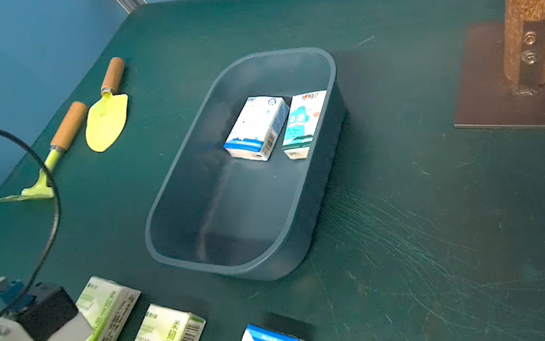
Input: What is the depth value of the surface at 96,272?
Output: Around 50.6 cm.
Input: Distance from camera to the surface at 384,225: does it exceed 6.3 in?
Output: yes
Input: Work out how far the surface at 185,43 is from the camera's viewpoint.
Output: Roughly 71.1 cm from the viewpoint.
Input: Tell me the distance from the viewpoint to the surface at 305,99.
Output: 43.5 cm.
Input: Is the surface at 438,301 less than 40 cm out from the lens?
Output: yes
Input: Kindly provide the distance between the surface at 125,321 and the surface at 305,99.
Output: Around 29.9 cm, point to point.
